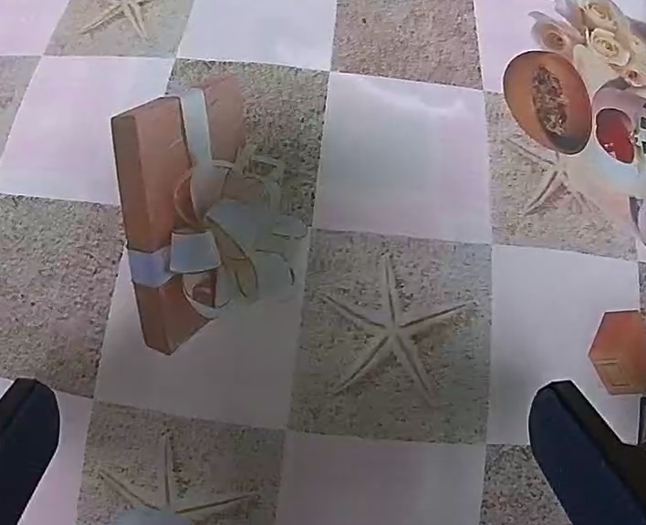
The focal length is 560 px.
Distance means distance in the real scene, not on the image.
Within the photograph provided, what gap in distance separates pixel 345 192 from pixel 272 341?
5.7 centimetres

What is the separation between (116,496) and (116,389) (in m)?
0.034

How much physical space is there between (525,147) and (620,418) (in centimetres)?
10.6

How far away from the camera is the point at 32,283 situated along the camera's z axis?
0.176m

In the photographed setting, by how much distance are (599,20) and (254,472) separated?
0.807 ft

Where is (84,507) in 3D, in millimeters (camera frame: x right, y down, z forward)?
(-73, 78, 153)

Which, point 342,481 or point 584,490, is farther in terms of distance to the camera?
point 342,481

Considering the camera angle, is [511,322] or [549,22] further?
[549,22]

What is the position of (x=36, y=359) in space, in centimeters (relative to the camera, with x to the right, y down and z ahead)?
(-9.5, 3.4, 16.8)

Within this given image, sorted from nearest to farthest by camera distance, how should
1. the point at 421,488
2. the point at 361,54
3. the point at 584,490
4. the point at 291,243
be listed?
the point at 584,490, the point at 421,488, the point at 291,243, the point at 361,54

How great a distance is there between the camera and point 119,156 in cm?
19.4

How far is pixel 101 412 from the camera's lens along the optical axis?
16.4cm

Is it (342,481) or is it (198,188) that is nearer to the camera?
(342,481)

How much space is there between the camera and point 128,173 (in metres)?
0.191

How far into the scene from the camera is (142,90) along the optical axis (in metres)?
0.204

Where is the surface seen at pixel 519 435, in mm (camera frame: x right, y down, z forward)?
(63, 55, 166)

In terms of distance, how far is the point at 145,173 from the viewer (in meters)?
0.191

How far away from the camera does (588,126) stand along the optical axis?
20.6cm

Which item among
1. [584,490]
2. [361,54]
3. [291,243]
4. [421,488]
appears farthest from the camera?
[361,54]

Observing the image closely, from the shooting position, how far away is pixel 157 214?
0.186 metres

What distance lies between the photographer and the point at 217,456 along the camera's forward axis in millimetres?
162

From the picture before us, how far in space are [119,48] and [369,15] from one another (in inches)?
4.21

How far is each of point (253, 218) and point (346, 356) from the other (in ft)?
0.183
